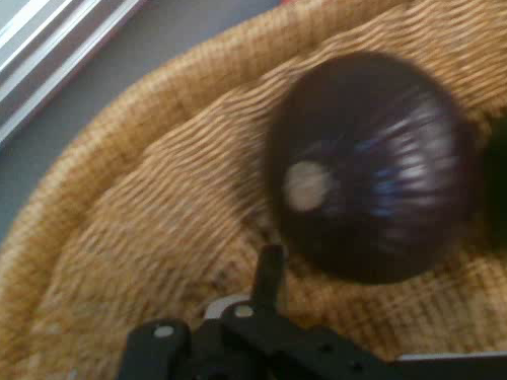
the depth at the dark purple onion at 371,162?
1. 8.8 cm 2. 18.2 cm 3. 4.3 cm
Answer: 2.
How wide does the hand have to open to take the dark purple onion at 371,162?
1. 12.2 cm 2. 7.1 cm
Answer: 2.
